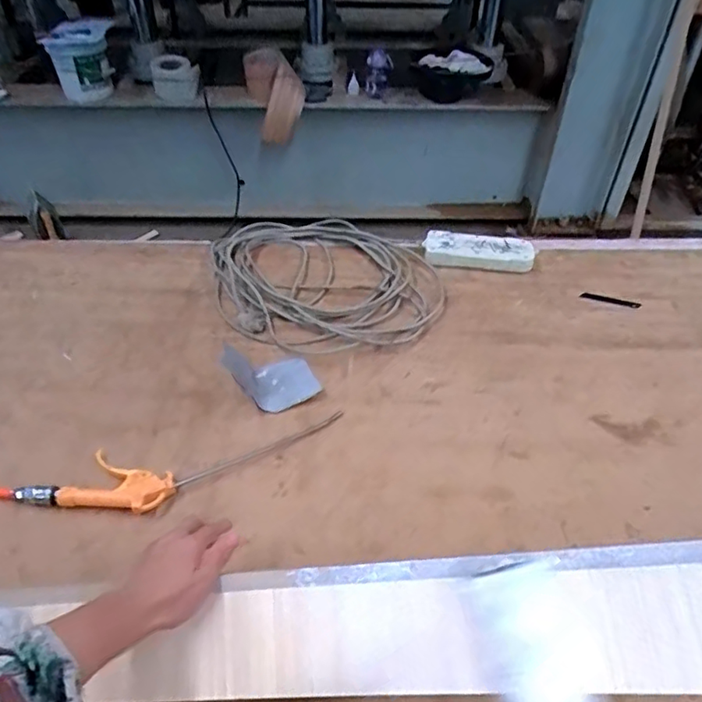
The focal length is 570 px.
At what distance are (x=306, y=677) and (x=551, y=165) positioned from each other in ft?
7.154

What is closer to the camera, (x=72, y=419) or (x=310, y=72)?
(x=72, y=419)

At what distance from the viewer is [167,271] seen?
1.027 metres

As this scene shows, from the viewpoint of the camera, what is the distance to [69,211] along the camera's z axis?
2.502m

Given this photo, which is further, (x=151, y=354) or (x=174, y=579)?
(x=151, y=354)

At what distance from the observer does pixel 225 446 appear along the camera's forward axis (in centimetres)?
75.8

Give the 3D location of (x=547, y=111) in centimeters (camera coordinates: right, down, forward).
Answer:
(76.3, -92.6, 219.5)

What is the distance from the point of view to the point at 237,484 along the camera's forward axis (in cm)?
71.1

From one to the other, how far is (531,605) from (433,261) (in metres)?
0.700

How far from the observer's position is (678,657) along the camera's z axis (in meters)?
0.401

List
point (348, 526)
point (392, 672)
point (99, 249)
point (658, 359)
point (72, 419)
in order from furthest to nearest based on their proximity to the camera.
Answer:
point (99, 249) → point (658, 359) → point (72, 419) → point (348, 526) → point (392, 672)

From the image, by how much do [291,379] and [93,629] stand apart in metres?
0.444

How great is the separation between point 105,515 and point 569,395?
2.126 ft

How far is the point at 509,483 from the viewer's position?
2.360ft

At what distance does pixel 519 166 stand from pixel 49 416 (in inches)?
84.68

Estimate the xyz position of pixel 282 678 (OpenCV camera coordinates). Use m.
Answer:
(-0.057, 0.274, 0.475)

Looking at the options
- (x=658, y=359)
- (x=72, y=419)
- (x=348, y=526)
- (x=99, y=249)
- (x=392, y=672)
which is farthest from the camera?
(x=99, y=249)

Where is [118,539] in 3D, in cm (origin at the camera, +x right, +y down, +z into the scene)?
(-28.0, 22.7, 68.2)

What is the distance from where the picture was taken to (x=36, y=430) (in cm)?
79.5

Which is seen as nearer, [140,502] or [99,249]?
[140,502]

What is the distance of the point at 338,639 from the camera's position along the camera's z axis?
474mm

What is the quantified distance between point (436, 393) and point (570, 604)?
0.422 m

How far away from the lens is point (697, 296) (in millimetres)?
986
